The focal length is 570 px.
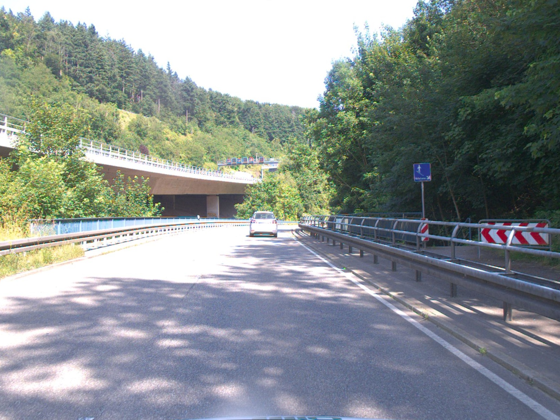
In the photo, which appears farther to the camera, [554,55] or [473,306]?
[554,55]

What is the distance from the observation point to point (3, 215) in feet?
59.7

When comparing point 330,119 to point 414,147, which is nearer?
point 414,147

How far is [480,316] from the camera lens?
7.88m

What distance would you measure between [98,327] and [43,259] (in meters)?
7.83

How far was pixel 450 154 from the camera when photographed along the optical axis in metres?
26.1

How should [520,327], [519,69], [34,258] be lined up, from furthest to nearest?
1. [519,69]
2. [34,258]
3. [520,327]

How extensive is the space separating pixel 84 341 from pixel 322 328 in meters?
2.94

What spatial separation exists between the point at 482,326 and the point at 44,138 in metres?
23.9

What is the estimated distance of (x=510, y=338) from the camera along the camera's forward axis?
6563 mm

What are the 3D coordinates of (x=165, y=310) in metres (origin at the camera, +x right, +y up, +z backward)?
(-1.74, -1.46, -8.57)

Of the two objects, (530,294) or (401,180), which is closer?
(530,294)

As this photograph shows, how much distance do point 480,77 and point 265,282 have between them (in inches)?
485

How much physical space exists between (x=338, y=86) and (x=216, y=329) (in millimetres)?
38582

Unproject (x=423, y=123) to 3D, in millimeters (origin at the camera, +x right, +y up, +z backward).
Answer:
(6286, 3635, -24878)

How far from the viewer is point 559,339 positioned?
6.45 m

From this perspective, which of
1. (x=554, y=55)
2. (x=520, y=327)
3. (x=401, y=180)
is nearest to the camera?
(x=520, y=327)

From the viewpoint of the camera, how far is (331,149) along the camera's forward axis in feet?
144

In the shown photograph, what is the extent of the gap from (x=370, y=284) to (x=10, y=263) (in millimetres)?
7952

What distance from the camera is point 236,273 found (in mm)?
13617

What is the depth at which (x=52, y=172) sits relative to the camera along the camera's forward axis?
22111 millimetres

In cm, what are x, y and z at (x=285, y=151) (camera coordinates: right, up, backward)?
(42, 454, -4582)

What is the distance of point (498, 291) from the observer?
7.09 meters
